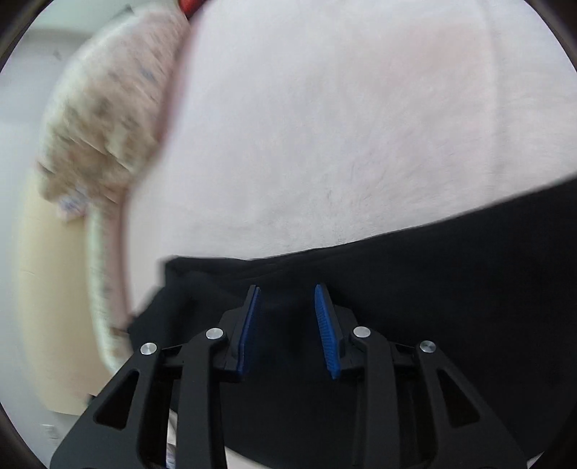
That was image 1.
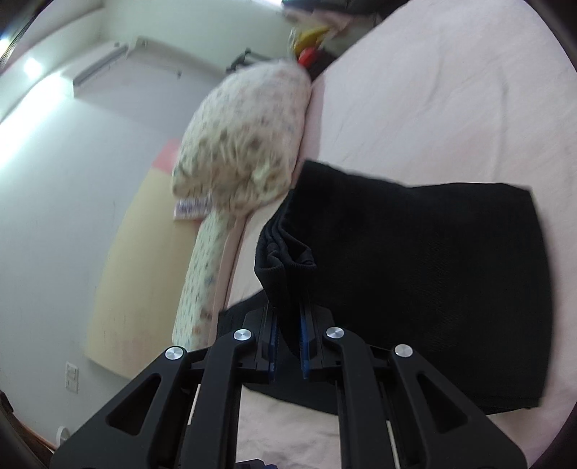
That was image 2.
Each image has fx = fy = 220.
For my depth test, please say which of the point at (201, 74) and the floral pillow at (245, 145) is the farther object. point at (201, 74)
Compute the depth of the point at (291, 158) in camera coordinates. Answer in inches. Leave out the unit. 21.7
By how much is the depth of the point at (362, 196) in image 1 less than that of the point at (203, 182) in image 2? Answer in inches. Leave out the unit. 22.3
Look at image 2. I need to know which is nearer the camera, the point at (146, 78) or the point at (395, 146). point at (395, 146)
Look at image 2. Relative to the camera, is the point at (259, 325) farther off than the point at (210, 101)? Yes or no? No
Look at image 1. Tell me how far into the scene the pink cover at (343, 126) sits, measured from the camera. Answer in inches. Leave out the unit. 5.4
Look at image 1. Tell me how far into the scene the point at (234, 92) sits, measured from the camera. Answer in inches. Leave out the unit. 8.8
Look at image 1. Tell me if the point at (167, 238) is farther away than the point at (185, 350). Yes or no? Yes
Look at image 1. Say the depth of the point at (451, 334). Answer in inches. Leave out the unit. 3.4
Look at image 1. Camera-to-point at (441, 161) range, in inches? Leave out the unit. 3.8
